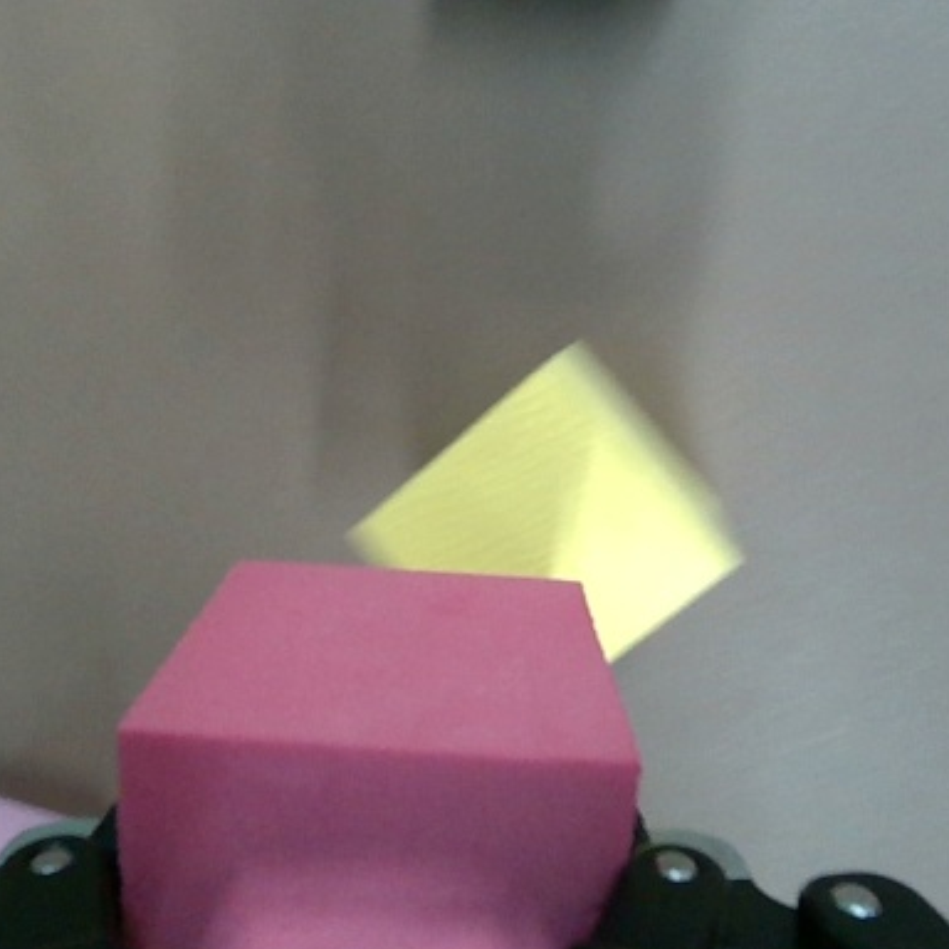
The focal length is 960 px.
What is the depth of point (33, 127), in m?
0.286
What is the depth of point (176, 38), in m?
0.274
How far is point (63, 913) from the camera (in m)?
0.103
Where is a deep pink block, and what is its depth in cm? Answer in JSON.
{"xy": [379, 767], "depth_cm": 10.8}
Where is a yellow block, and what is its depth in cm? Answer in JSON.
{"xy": [567, 488], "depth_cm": 20.5}
